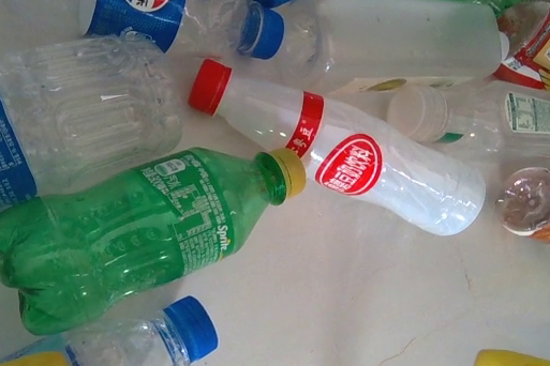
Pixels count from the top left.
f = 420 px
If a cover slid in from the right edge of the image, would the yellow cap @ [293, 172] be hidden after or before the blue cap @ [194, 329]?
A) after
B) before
B)
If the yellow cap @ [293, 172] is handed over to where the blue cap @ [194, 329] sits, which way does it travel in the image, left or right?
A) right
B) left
B)
